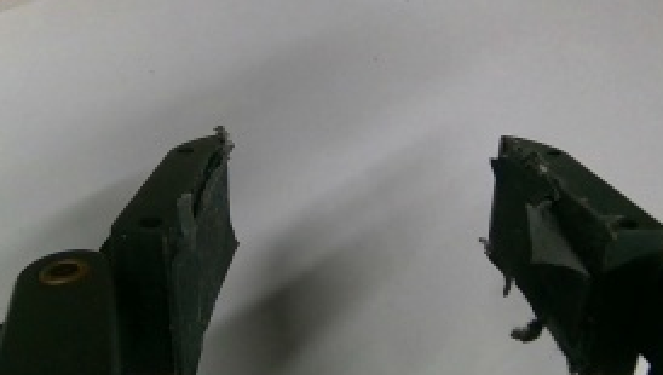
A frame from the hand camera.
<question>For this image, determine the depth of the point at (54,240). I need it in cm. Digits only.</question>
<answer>12.3</answer>
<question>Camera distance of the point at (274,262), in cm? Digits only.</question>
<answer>13.3</answer>
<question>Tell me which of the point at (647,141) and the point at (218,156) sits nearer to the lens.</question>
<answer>point at (218,156)</answer>
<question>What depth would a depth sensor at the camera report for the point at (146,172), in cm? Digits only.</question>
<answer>13.4</answer>
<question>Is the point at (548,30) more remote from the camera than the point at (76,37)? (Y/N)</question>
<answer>Y</answer>
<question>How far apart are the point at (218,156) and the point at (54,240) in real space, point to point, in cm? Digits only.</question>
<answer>5.8</answer>
